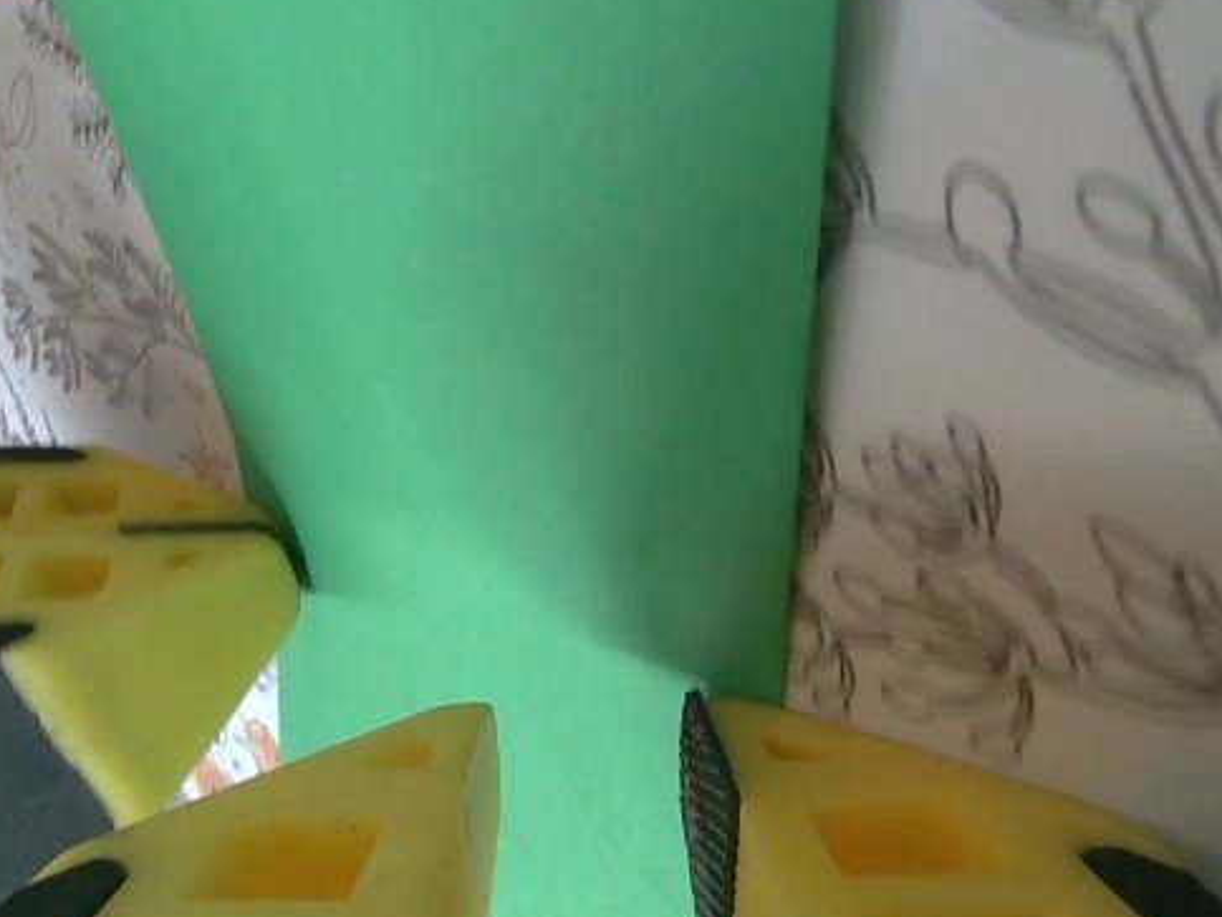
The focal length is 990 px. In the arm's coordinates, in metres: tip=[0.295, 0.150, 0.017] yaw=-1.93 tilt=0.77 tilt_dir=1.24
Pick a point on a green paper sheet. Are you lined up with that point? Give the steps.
Green paper sheet: pixel (473, 140)
Spot straight below the gripper: (651, 699)
Error right in the image ≈ -0.019 m
Error up in the image ≈ 0.053 m
Image right, in the arm's axes = (cos(yaw), sin(yaw)) = (cos(-1.93), sin(-1.93)) = (-0.352, -0.936)
Image up, in the arm's axes = (-sin(yaw), cos(yaw)) = (0.936, -0.352)
Move = error right × image right + error up × image up = -0.019 × (-0.352, -0.936) + 0.053 × (0.936, -0.352) = (0.056, -0.001) m
New position = tip + move = (0.295, 0.150) + (0.056, -0.001) = (0.351, 0.149) m
Length of the move = √(0.056² + (-0.001)²) = 0.056 m
Lined up (within 0.02 m)? 0.056 ≥ 0.02, so no
